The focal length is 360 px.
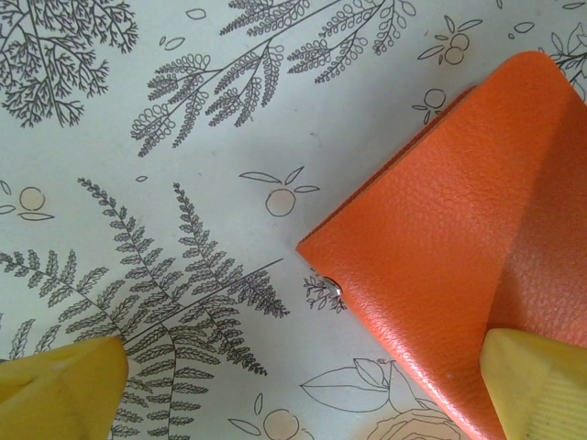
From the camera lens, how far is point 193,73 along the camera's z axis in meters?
0.10

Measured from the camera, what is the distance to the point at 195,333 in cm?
10.6

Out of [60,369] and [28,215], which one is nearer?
[60,369]

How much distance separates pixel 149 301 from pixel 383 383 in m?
0.07

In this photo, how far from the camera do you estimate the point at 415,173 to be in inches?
3.36

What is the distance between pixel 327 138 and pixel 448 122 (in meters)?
0.03

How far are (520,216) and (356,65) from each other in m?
0.06

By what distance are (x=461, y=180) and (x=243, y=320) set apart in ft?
0.23

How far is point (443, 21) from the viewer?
9.8cm

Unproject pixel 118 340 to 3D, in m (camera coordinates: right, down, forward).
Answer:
(-0.046, 0.031, 0.092)

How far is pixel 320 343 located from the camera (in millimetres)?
105

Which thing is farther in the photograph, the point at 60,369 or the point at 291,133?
the point at 291,133

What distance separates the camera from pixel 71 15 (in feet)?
0.33

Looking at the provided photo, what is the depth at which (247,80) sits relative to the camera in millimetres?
101

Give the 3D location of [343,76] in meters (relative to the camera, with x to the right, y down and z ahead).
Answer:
(0.013, -0.040, 0.100)

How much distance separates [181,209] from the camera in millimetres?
104

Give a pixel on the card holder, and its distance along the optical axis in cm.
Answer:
(459,266), 8.8 cm

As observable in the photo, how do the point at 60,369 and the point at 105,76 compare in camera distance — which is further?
the point at 105,76
